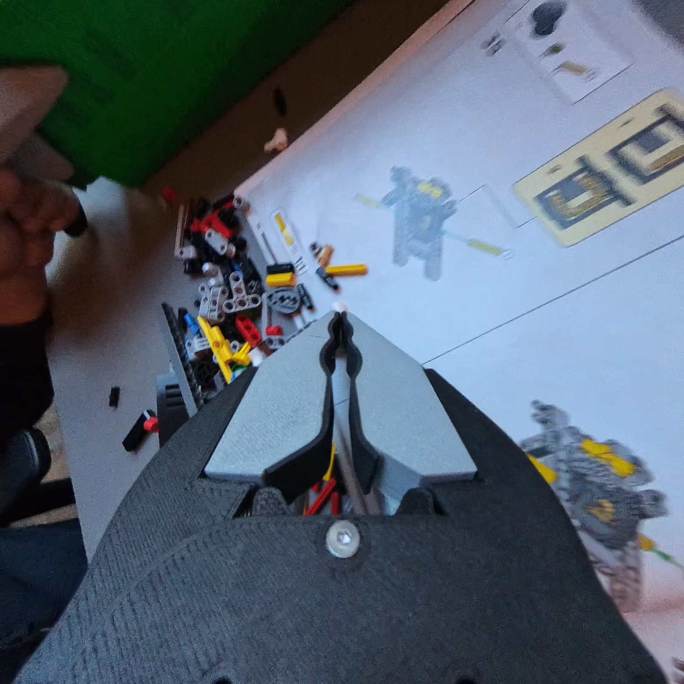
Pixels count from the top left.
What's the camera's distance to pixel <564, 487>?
Pixel <564, 487> has a depth from the camera of 10.1 cm.
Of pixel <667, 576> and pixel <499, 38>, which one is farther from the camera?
Seen from the camera, of pixel <499, 38> and pixel <667, 576> the further one is pixel <499, 38>.
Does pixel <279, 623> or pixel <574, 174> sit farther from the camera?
Between pixel <279, 623> and pixel <574, 174>, the more distant from the lens is pixel <574, 174>.
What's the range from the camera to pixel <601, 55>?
Pixel <601, 55> sits 12.1 cm from the camera.
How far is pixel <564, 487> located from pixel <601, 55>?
The distance separating pixel <564, 487> and pixel <601, 55> is roughly 17.7 cm.
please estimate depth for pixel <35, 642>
The range from the camera to pixel <35, 642> is 25.4 cm.
